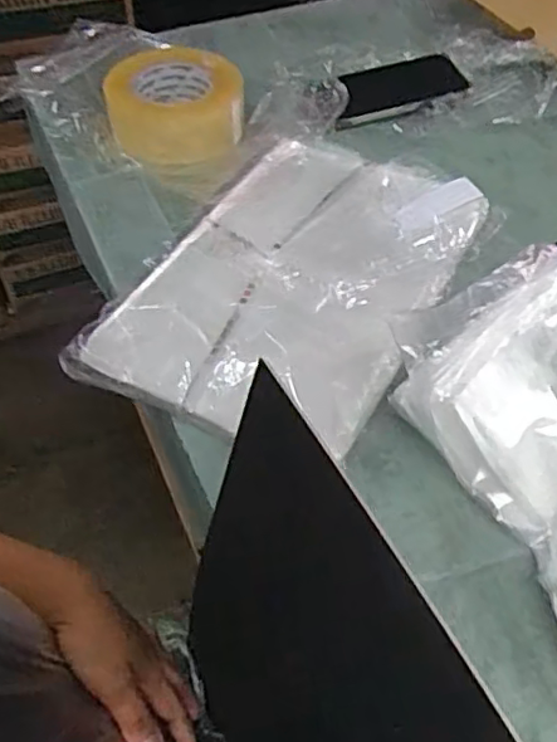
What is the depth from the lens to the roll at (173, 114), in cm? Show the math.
Edge pixels: (103, 97), (244, 98)
Actual size across the view ~ 14.4 cm
Apparent size = sqrt((244 - 103)**2 + (98 - 97)**2) = 141 px
Focal length ~ 720 px
Distance = focal length * actual size / apparent size = 720 * 14.4 / 141 = 73.5 cm
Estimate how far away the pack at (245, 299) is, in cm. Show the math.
Edge pixels: (64, 369), (487, 202)
Actual size across the view ~ 38.2 cm
Apparent size = sqrt((487 - 64)**2 + (369 - 202)**2) = 455 px
Distance = focal length * actual size / apparent size = 720 * 38.2 / 455 = 60.4 cm
